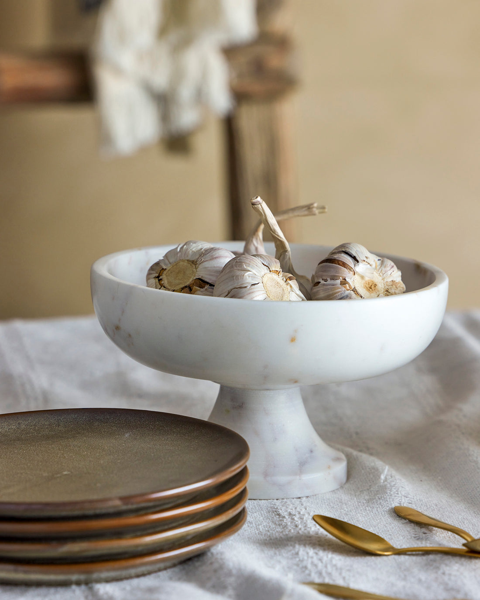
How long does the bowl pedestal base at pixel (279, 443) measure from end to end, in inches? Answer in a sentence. Physically, the bowl pedestal base at pixel (279, 443) is about 4.1 in in length.
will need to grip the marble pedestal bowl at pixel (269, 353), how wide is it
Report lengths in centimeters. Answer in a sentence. The width across the marble pedestal bowl at pixel (269, 353) works out to 20.5 cm.
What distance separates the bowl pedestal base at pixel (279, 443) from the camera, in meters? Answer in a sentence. In this image, the depth of the bowl pedestal base at pixel (279, 443) is roughly 0.735 m.
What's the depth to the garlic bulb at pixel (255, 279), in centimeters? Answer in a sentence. The camera is separated from the garlic bulb at pixel (255, 279) by 68.2 cm.
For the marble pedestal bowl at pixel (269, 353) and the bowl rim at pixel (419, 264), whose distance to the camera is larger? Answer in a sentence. Depth comparison of the marble pedestal bowl at pixel (269, 353) and the bowl rim at pixel (419, 264): the farther is the bowl rim.
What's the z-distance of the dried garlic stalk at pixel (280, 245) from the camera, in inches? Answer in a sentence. The dried garlic stalk at pixel (280, 245) is at a depth of 30.0 in.
